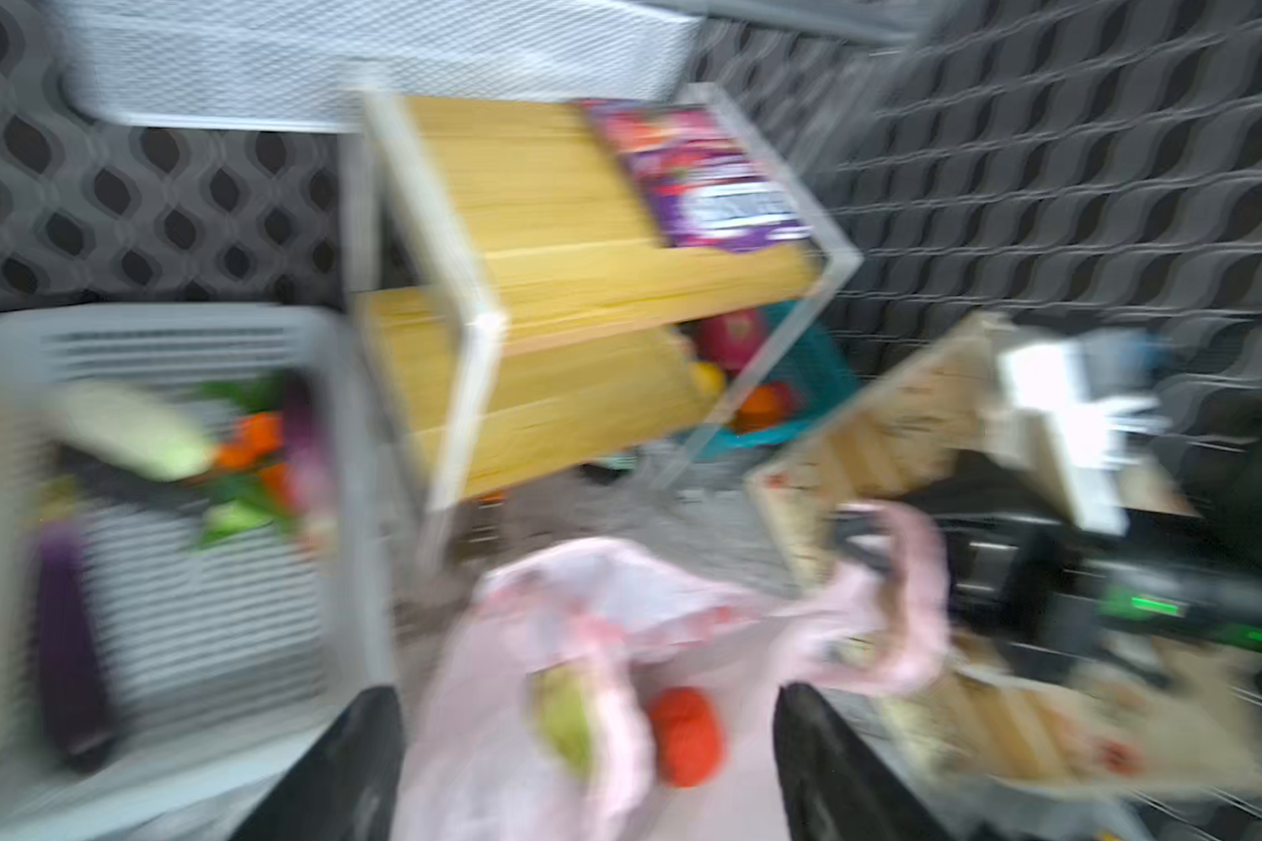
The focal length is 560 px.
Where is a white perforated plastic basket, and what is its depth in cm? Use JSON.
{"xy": [244, 634], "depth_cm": 45.9}
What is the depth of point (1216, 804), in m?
0.602
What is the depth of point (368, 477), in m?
0.463
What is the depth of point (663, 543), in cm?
64.9
